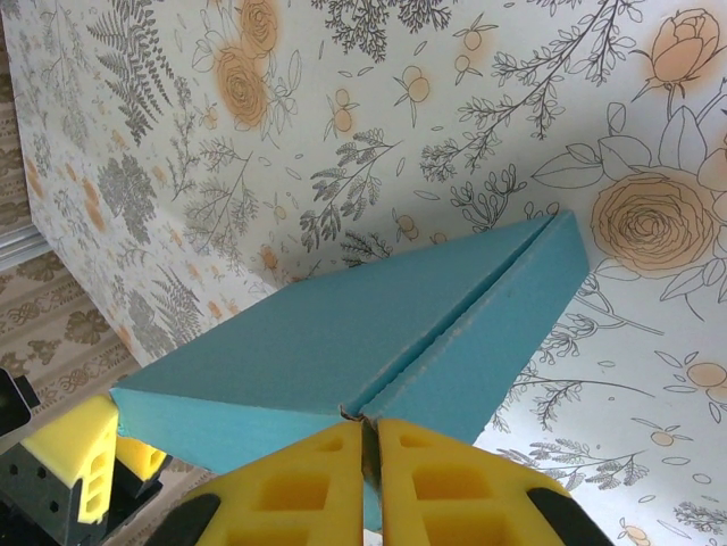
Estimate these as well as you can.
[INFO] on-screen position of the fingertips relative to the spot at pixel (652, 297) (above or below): Below
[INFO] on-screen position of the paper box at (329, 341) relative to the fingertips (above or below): Above
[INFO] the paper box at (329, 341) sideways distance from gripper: Left: 0.013 meters
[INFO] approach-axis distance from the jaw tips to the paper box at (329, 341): 0.052 meters
